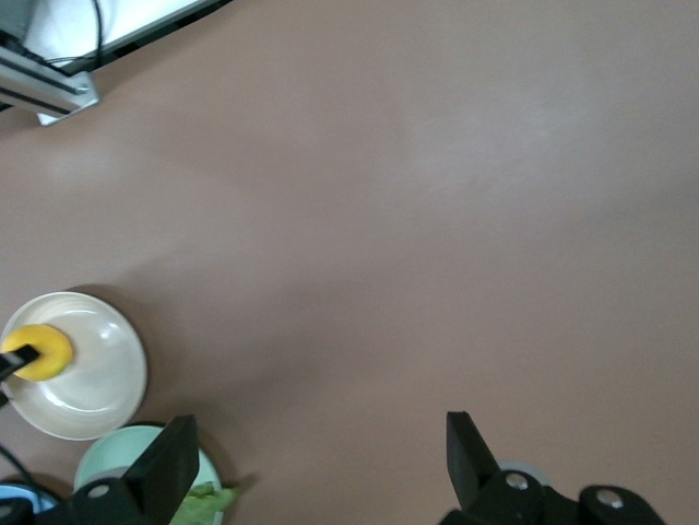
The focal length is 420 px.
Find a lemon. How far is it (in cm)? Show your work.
Location: (55, 349)
Opposite edges: (23, 327), (53, 377)
Span in the image = sqrt((53 - 23)^2 + (377 - 327)^2) = 58 px
True span: about 7.2 cm
Depth = focal length * true span / span in the image = 420 * 7.2 / 58 = 52.1 cm
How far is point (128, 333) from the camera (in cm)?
55.4
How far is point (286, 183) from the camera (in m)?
0.527
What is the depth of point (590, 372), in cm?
52.0
